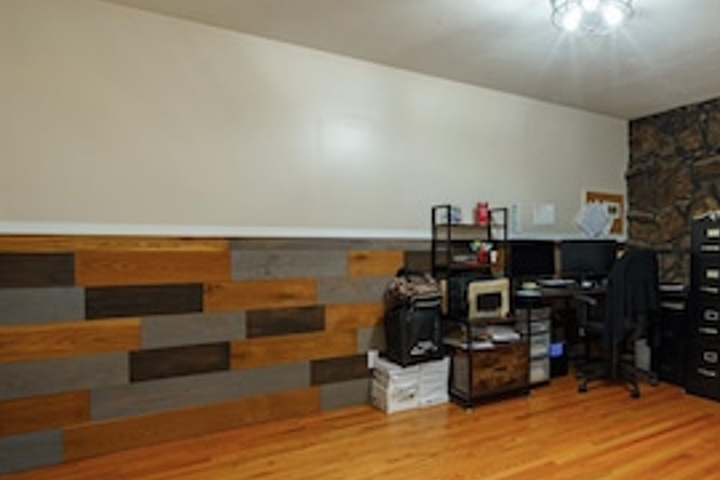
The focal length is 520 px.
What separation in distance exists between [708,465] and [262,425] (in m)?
2.52

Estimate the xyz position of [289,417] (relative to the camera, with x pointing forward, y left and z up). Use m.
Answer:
(3.45, 0.31, -1.10)

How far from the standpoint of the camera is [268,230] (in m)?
3.52

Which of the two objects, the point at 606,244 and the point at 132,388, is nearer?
the point at 132,388

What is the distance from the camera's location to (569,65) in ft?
11.1

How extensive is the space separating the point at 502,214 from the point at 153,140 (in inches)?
92.1

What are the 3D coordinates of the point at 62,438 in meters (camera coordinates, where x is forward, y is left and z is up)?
(3.13, 1.30, -0.99)

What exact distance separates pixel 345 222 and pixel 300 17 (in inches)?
49.7

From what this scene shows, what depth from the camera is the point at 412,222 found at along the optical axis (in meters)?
3.82

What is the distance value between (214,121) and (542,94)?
2414 mm

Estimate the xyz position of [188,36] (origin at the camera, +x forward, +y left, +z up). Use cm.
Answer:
(341, 81, 114)

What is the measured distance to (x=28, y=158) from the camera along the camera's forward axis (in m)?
3.20

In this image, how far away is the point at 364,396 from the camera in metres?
3.60

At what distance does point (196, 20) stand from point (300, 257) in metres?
1.45

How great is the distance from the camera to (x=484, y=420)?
3.10 metres

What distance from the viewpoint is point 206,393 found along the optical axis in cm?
333

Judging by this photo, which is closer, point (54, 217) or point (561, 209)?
point (54, 217)

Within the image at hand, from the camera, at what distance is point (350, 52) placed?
3.60 meters

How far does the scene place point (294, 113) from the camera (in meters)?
3.60

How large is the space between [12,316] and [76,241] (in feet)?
1.40

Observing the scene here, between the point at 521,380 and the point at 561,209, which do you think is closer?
the point at 521,380
